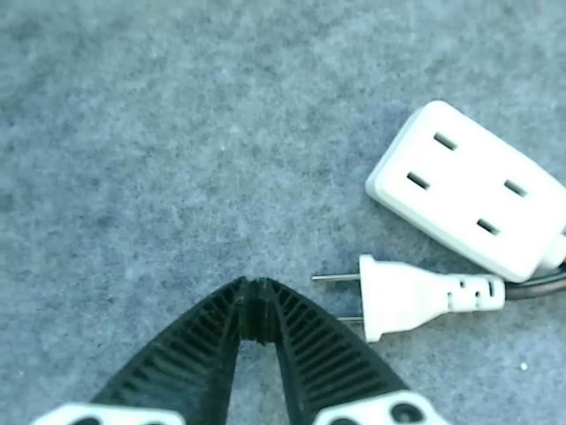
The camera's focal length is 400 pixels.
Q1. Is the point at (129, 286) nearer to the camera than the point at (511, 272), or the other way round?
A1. point at (511, 272)

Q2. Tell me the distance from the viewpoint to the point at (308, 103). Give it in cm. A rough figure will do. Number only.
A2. 12

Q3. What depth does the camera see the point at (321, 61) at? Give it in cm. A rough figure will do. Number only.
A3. 12

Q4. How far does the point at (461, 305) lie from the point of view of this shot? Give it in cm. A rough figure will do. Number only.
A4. 11

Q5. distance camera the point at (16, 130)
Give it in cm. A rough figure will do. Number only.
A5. 13

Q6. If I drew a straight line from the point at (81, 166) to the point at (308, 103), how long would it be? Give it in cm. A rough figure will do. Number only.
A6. 7

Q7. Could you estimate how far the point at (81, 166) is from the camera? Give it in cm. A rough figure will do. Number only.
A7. 13

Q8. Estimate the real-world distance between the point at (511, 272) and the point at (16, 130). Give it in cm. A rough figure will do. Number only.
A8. 15

